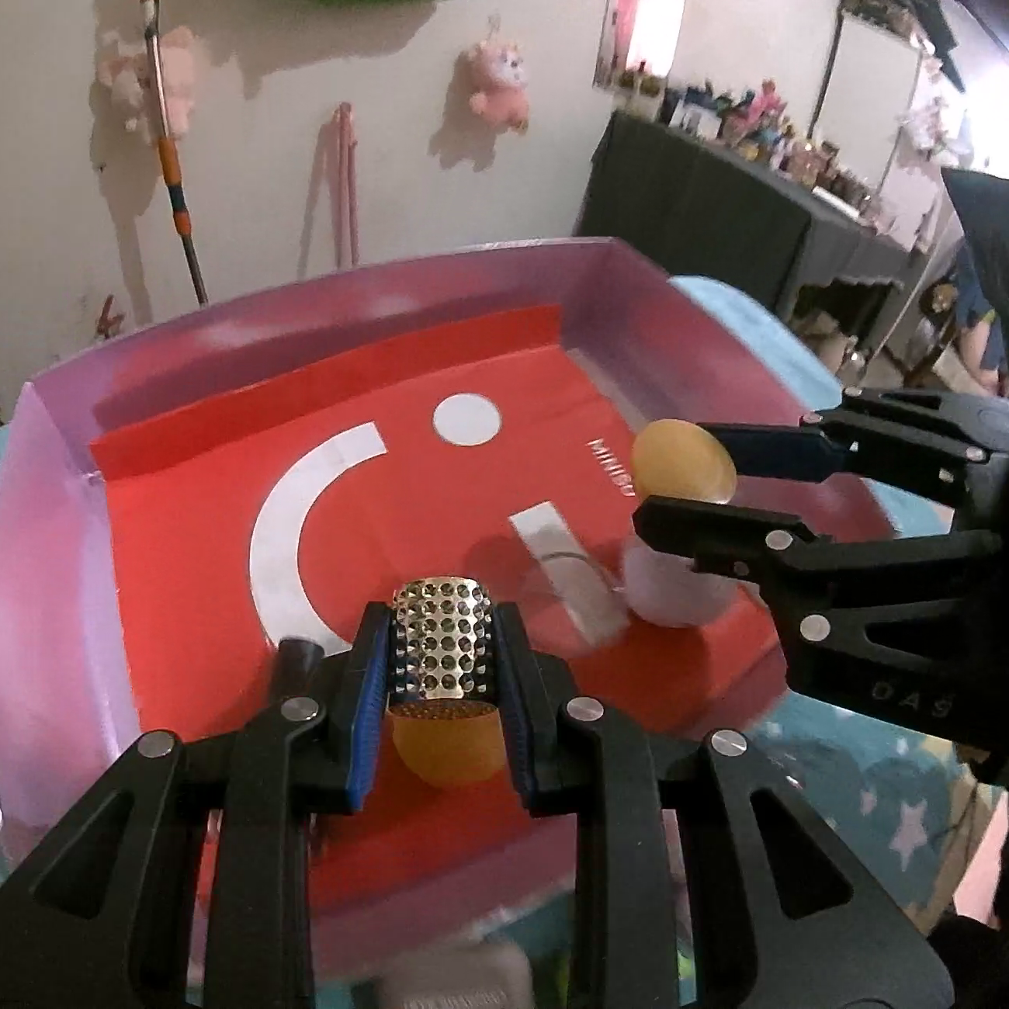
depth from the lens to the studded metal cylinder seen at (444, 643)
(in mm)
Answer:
104mm
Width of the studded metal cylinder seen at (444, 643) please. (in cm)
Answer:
2.3cm
